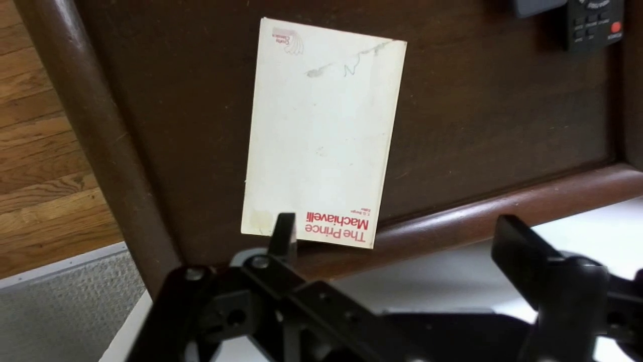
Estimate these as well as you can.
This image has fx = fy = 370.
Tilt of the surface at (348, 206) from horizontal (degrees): 12
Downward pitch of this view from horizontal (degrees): 73
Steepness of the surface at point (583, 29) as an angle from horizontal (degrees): 7
